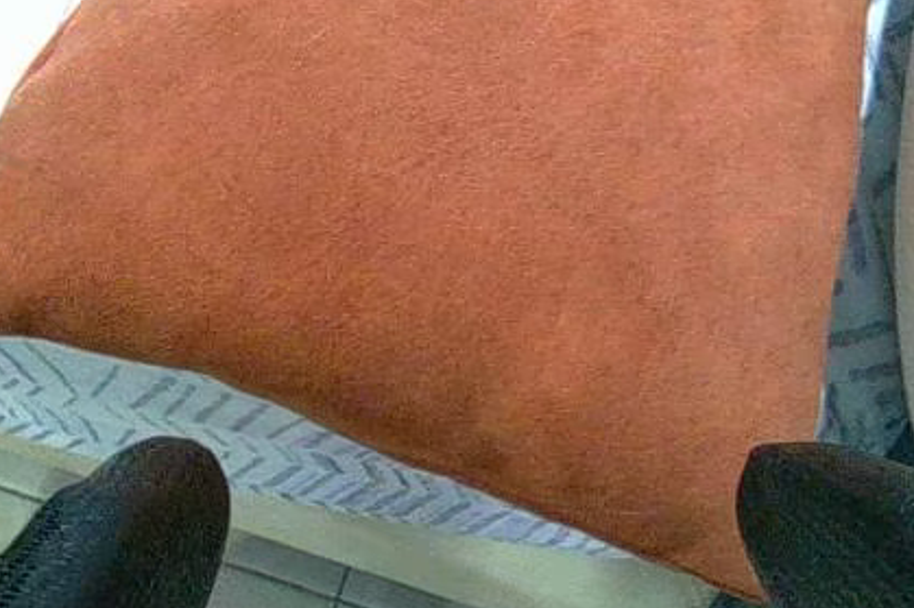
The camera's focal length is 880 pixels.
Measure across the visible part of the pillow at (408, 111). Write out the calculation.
Real size ≈ 20.2 cm
Opposite edges: (84, 4), (835, 254)
Size in the image = √((835 - 84)² + (254 - 4)²) = 792 px
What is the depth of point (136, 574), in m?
0.072
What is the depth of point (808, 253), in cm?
21.5
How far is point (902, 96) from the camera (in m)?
0.281
